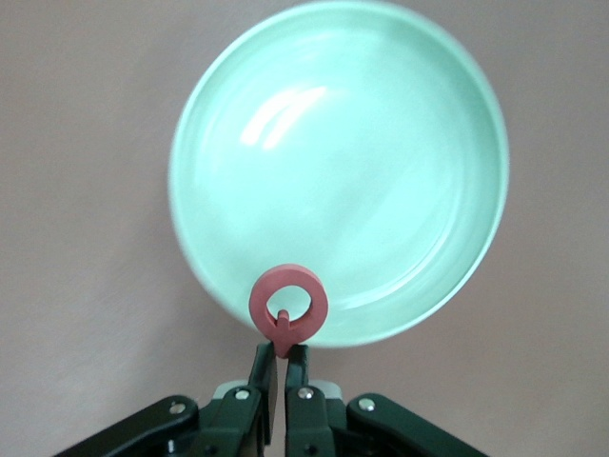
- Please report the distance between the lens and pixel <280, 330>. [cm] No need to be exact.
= 16
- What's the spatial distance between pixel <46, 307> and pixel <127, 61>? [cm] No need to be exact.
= 16
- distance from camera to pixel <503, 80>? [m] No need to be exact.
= 0.23
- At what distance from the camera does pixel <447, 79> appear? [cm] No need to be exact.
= 22
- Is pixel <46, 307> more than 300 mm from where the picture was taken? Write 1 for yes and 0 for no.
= 0
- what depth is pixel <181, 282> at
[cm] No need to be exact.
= 24
